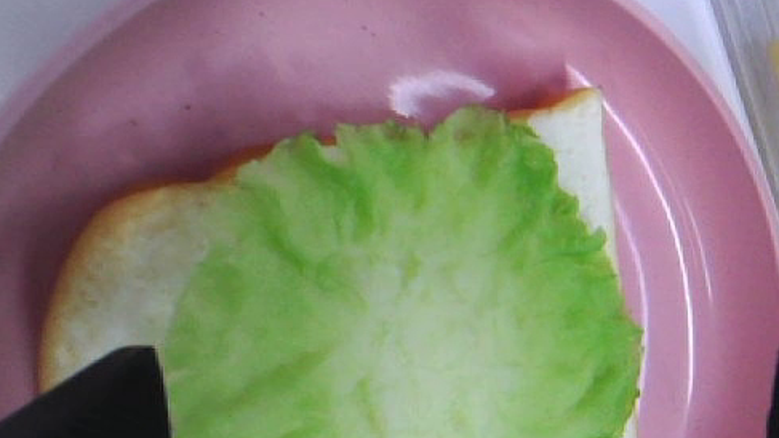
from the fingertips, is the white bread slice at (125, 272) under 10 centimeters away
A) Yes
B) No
A)
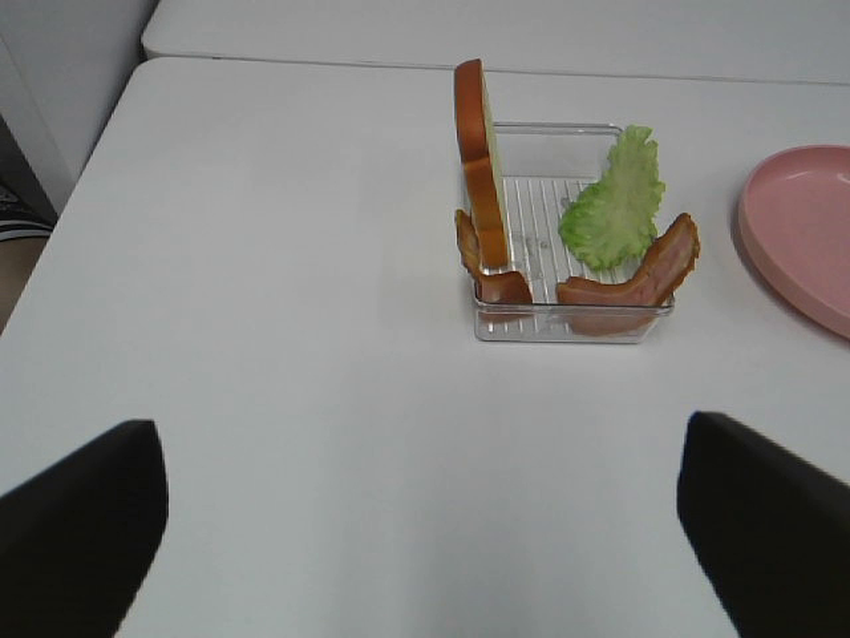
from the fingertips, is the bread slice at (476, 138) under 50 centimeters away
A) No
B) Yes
B)
